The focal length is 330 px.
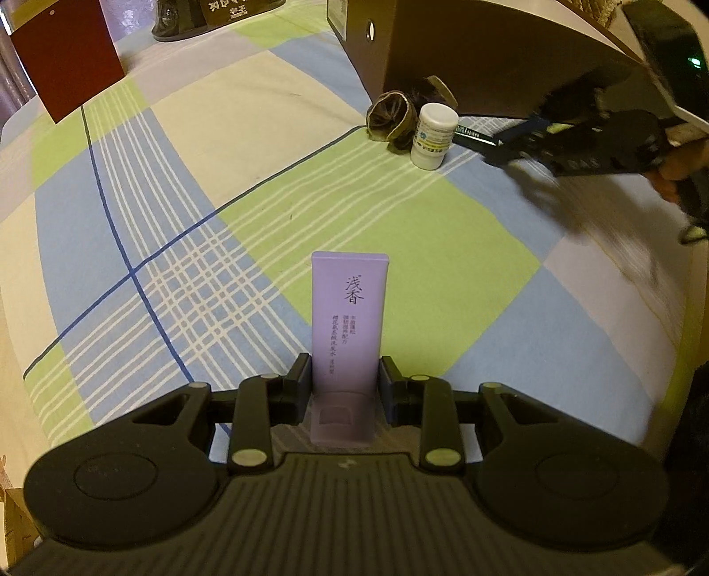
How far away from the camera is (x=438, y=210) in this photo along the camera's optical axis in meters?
0.219

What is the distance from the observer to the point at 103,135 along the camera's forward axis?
9.25 inches

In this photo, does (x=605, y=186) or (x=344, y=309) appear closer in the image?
(x=344, y=309)

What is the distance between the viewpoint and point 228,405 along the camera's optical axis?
0.092 m

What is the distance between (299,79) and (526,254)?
0.255m

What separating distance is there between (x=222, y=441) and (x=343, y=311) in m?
0.100

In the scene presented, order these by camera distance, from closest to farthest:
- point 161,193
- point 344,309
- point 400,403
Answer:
point 400,403, point 344,309, point 161,193

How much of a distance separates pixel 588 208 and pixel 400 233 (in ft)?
0.624

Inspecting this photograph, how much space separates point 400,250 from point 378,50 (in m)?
0.163

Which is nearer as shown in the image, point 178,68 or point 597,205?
point 597,205

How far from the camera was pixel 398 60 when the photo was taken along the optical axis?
20.0 centimetres

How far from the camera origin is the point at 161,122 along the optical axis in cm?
24.2

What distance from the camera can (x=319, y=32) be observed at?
1.054 ft

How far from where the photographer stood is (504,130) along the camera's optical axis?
0.219 metres

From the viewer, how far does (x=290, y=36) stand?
31.3cm

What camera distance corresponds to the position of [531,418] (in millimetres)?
73

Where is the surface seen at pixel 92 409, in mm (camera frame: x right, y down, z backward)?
(-158, 78, -148)

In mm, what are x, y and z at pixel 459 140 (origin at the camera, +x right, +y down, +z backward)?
(94, -119, -246)

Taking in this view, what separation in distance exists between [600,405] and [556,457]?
7.18 inches

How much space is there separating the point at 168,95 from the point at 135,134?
61 mm

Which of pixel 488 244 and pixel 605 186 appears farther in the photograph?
pixel 605 186

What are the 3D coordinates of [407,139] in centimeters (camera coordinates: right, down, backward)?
(4.4, -10.7, -22.7)

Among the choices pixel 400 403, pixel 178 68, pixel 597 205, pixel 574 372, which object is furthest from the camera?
pixel 178 68
